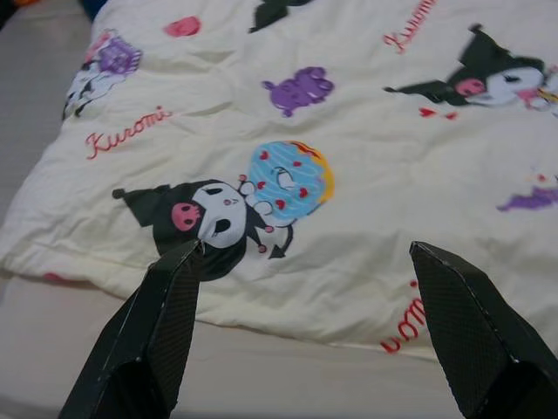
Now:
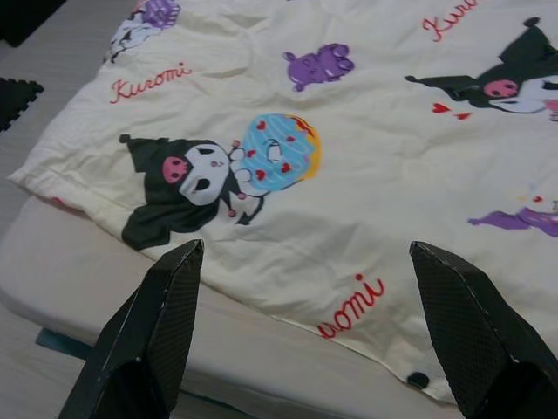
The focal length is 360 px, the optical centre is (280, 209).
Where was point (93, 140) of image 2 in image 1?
[82, 201]
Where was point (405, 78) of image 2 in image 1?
[384, 89]
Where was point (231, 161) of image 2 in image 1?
[244, 196]
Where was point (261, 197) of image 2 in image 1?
[289, 226]
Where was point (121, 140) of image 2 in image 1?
[115, 196]
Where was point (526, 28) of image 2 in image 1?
[472, 33]
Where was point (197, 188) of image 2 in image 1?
[217, 230]
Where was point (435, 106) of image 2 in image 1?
[421, 110]
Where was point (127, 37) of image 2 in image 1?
[89, 89]
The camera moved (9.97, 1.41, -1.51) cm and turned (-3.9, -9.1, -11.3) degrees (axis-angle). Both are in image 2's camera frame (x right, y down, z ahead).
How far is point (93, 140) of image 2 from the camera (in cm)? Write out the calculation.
Match in image 1: (82, 201)
Lens distortion: small
Corrected for the turn = (82, 201) rotated by (3.9, 9.1, 11.3) degrees = (157, 147)
Shift in x = 157 - 93 = 64 px
Pixels from centre = 157 - 280 = -123 px
Depth = (focal length * move right - pixels from centre * move ahead) / shift = (360 * 9.97 - (-123) * (-1.51)) / 64 = (3589.2 - 185.73) / 64 = 3403.47 / 64 = 53.2 cm
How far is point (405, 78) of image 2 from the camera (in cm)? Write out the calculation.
Match in image 1: (384, 89)
Lens distortion: small
Corrected for the turn = (384, 89) rotated by (3.9, 9.1, 11.3) degrees = (479, 83)
Shift in x = 479 - 405 = 74 px
Pixels from centre = 479 - 280 = 199 px
Depth = (focal length * move right - pixels from centre * move ahead) / shift = (360 * 9.97 - 199 * (-1.51)) / 74 = (3589.2 - (-300.49)) / 74 = 3889.69 / 74 = 52.6 cm
